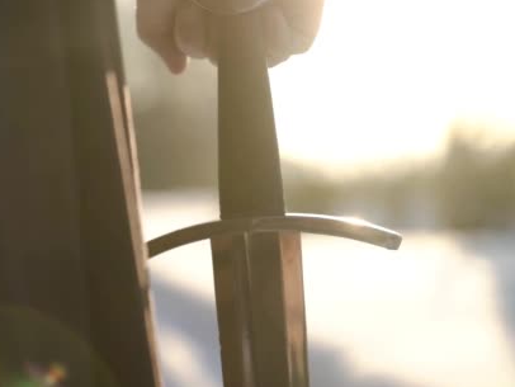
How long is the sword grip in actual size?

Approximately 0.138 meters.

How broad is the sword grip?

0.037 meters, roughly.

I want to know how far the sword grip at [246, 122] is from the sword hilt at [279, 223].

They're about 0.082 meters apart.

